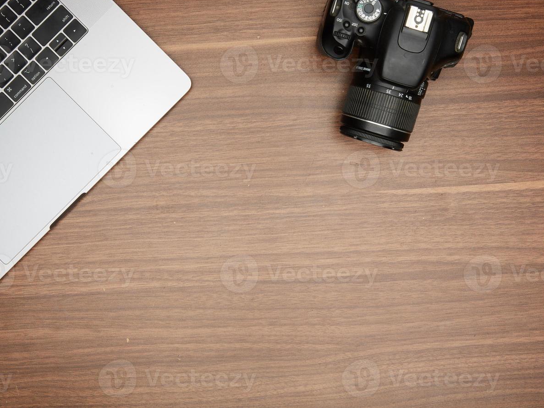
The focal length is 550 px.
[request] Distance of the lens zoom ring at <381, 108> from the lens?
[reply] 49.8 centimeters
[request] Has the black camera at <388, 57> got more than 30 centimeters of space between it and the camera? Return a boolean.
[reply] true
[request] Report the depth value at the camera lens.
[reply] 49.8 centimeters
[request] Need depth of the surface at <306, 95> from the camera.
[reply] 54.9 centimeters
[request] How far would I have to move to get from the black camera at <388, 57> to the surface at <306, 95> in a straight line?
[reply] 9.6 centimeters
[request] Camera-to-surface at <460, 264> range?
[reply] 55.1 centimeters
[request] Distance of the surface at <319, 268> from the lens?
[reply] 54.9 centimeters
